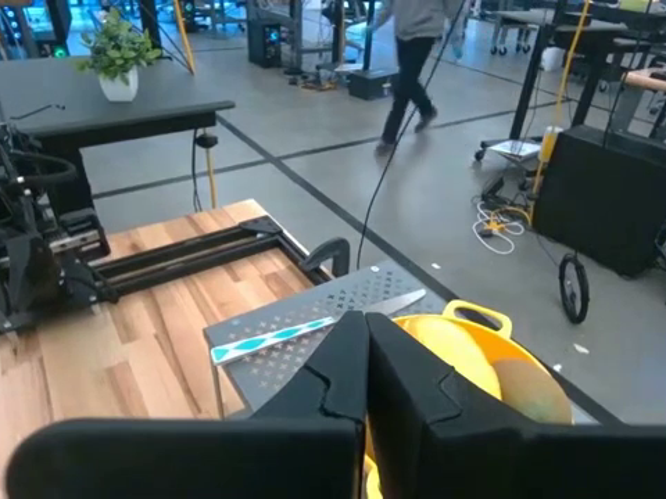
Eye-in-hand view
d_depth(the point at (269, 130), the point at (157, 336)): 317 centimetres
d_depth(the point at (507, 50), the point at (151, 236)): 568 centimetres
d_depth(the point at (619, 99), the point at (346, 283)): 198 centimetres
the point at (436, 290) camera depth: 214 centimetres
